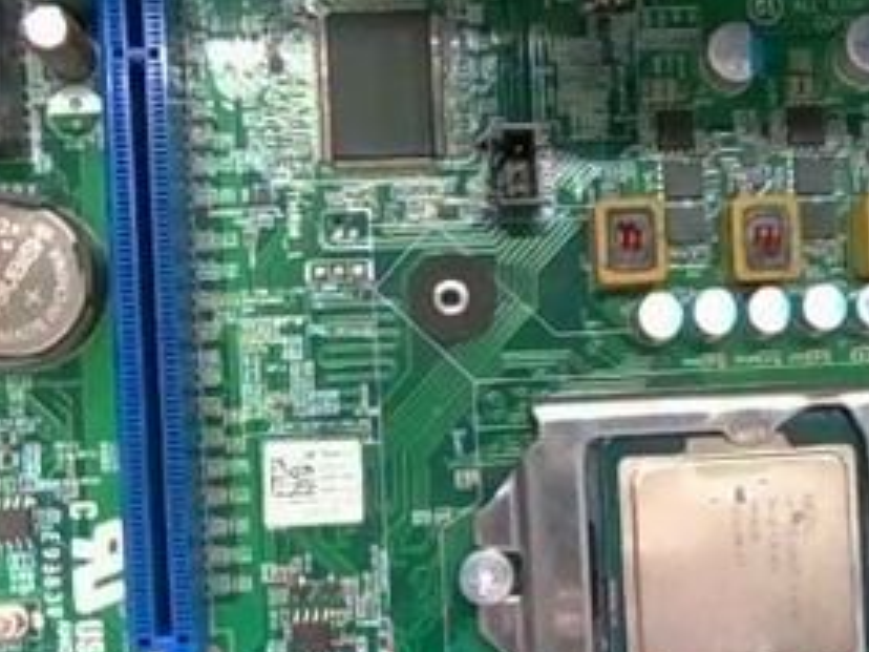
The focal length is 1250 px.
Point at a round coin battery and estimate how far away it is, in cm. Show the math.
Pixel: (7, 275)
Opposite edges: (9, 200), (9, 366)
Size in the image = 366 - 200 = 166 px
Actual size ~ 2.1 cm
Depth = focal length * actual size / size in the image = 1250 * 2.1 / 166 = 15.8 cm
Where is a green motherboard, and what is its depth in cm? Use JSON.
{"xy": [530, 1], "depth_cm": 17.2}
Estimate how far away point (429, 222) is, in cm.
17.0
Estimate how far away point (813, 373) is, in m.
0.174
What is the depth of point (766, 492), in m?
0.168
